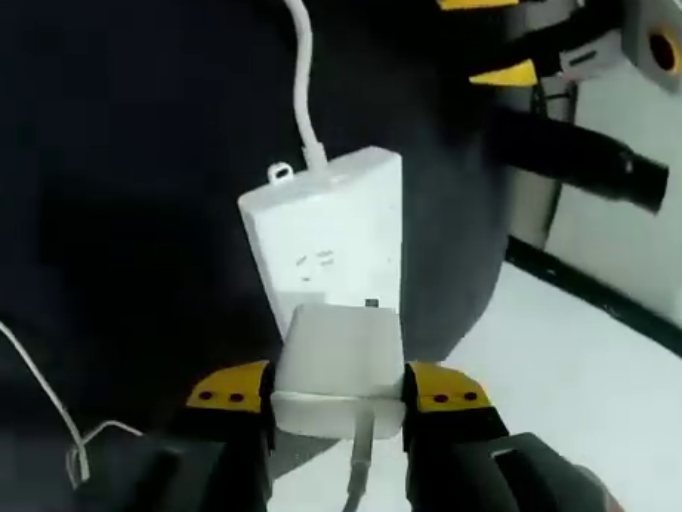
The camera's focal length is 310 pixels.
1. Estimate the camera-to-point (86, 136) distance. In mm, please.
94 millimeters from the camera.
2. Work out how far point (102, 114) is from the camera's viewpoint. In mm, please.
Roughly 95 millimeters from the viewpoint.
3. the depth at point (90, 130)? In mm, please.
94 millimeters, roughly.
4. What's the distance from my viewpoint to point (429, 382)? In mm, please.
90 millimeters.
